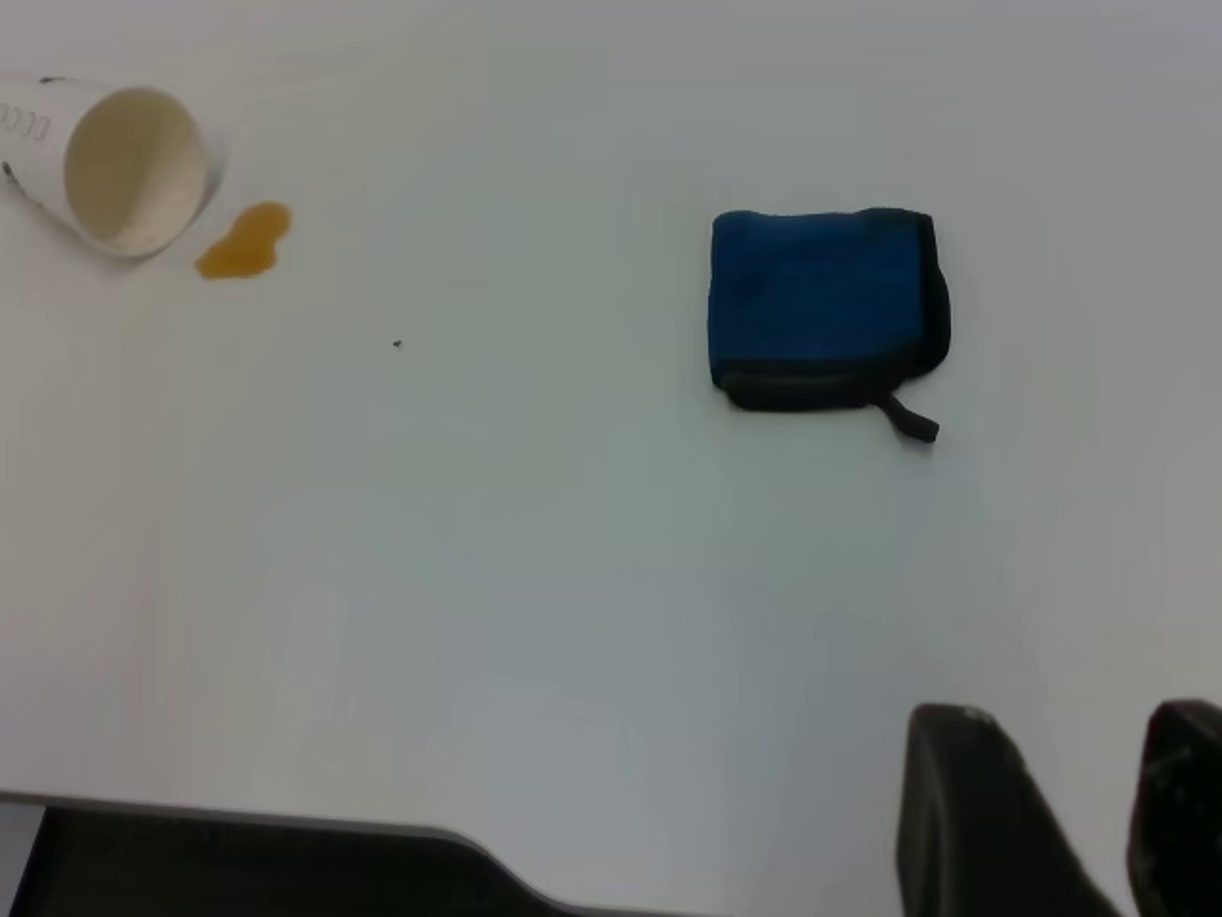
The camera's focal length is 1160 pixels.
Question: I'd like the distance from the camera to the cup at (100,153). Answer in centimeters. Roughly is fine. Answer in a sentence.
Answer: Measured from the camera, the cup at (100,153) is 61 cm away.

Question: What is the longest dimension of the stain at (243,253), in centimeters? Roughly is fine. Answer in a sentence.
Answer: The true length of the stain at (243,253), not its pixel size, is 6 cm.

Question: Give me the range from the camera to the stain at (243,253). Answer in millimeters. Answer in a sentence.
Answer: Measured from the camera, the stain at (243,253) is 633 mm away.

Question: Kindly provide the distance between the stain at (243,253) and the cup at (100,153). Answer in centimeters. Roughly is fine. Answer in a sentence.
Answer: A string stretched from the stain at (243,253) to the cup at (100,153) would measure 8 cm.

